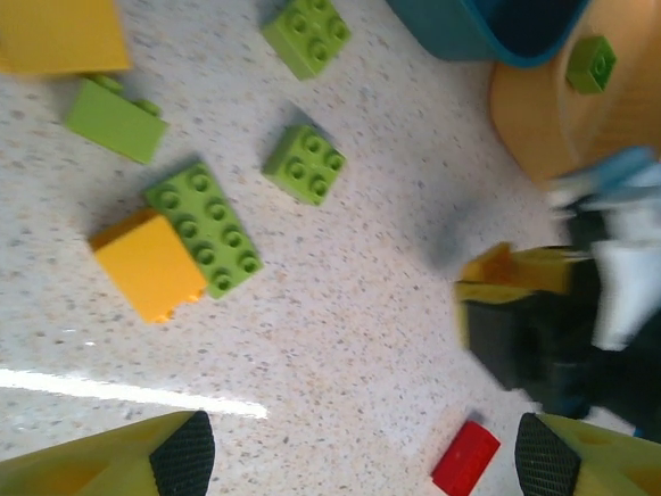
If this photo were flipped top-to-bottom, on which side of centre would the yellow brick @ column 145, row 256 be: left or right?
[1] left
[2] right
1
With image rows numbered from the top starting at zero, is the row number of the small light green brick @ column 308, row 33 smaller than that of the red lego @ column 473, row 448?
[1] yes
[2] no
1
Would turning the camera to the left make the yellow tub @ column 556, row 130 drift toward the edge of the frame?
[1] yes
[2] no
1
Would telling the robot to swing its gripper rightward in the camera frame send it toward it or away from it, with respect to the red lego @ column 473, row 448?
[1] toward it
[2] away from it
1
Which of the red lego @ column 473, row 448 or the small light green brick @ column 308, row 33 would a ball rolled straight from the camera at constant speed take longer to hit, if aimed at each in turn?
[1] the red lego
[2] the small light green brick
1
